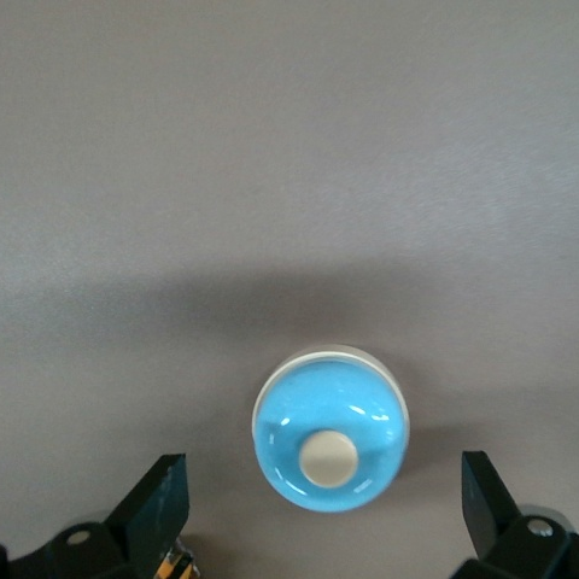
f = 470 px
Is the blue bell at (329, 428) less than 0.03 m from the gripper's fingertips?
yes
